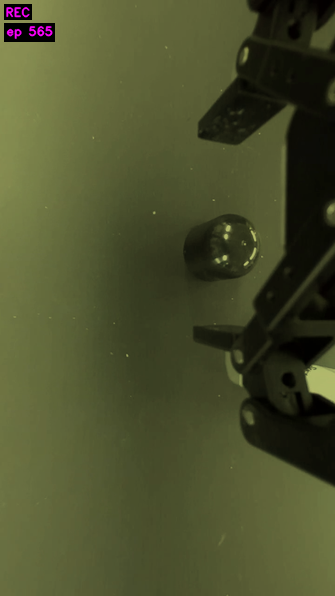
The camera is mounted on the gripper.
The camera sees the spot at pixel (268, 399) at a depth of 0.106 m.
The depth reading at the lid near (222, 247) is 0.261 m.
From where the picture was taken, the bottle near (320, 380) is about 0.277 m away.
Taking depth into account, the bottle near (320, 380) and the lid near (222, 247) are 0.135 m apart.
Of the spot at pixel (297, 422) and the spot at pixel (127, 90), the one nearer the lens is the spot at pixel (297, 422).
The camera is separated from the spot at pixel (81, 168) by 0.268 m.
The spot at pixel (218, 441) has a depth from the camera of 0.310 m.
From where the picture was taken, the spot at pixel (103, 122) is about 0.275 m away.
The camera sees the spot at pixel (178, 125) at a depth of 0.300 m.
